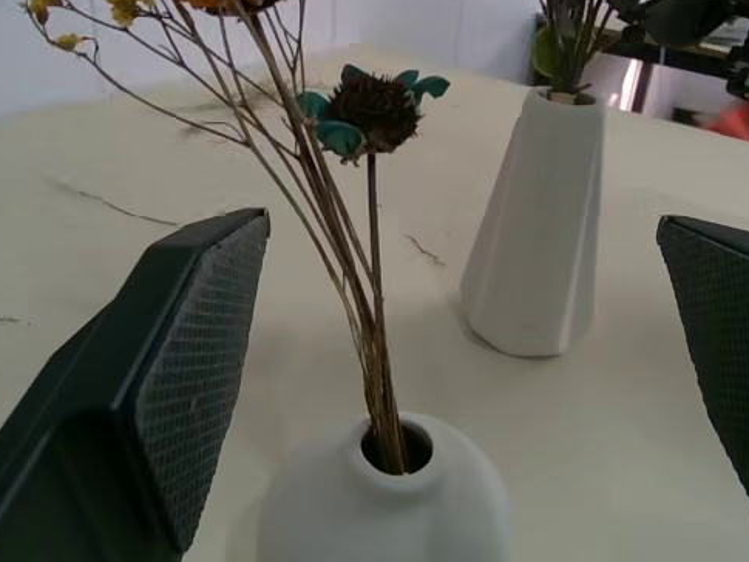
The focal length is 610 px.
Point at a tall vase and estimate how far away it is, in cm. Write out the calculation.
Pixel: (527, 284)
Edge pixels: (524, 356), (538, 91)
Apparent size = √((538 − 524)² + (356 − 91)²) = 265 px
Real size ≈ 14.3 cm
Depth = focal length × real size / apparent size = 610 × 14.3 / 265 = 32.9 cm
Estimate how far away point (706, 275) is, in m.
0.088
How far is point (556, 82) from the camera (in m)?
0.321
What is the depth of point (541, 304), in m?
0.322
